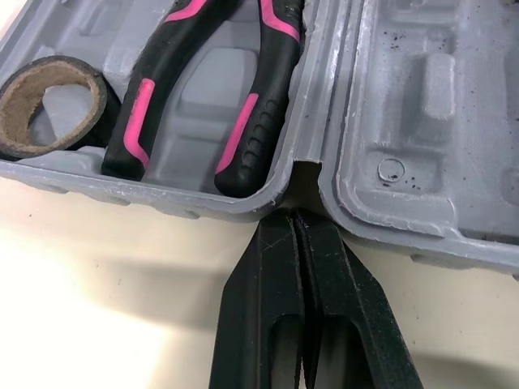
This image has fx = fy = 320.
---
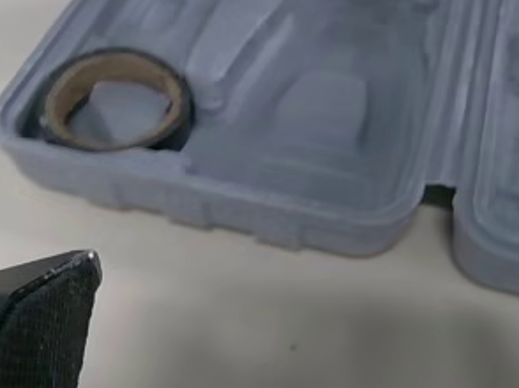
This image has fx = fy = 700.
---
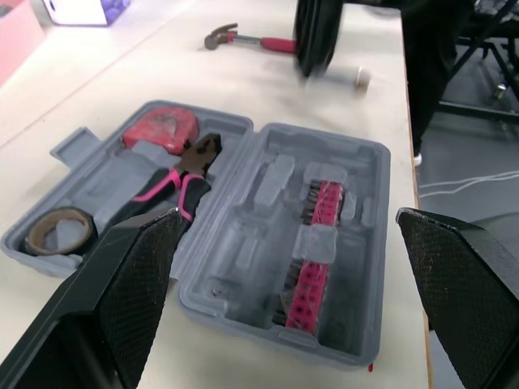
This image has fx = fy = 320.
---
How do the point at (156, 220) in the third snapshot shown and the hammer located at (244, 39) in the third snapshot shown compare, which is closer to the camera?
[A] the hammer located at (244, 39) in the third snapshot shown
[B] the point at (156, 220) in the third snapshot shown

[B]

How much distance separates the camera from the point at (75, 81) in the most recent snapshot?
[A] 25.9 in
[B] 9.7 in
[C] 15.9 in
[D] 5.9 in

[C]

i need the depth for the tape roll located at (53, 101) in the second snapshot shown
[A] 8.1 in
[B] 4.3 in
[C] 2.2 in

[A]

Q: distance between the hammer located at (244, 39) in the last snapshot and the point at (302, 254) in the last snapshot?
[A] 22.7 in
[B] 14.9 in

[B]

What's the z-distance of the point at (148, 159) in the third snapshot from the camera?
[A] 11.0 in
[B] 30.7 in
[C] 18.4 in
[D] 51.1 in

[A]

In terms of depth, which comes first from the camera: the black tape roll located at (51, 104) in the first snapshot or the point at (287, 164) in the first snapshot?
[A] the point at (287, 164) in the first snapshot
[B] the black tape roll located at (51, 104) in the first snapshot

[A]

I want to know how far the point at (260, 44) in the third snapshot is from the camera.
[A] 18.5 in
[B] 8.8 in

[A]

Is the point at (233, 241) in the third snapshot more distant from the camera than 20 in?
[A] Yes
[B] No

[B]

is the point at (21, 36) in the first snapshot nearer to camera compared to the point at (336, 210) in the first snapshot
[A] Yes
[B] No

[B]

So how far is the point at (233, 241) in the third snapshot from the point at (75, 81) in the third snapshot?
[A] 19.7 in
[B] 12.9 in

[B]

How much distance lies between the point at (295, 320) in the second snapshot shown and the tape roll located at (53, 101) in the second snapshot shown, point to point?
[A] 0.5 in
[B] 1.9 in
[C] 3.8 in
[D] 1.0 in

[C]

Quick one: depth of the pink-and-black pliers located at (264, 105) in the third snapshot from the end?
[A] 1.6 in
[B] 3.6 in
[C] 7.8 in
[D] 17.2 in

[B]

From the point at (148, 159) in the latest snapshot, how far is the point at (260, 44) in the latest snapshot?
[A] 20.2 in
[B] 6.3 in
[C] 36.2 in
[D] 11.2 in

[D]

